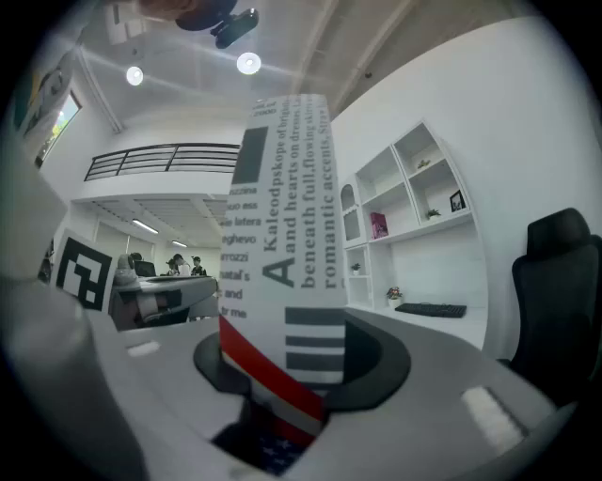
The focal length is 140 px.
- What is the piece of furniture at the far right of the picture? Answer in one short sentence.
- It is a black office chair with a headrest.
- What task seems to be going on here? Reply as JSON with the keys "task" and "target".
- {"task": "handling or approaching an object on a table", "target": "upright object with printed text"}
- Give the depth of the book at (282, 254) relative to the camera.
- 6 cm
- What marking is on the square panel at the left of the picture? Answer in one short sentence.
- It has a black and white blocky square marker pattern.
- Estimate how far from the lens the shelf at (414, 193) is.
- 71 cm
- Distance from camera: which is greater, the spot at (403, 310) or the spot at (239, 196)?
- the spot at (403, 310)
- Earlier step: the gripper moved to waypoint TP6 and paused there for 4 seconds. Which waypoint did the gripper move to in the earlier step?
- Waypoint TP6
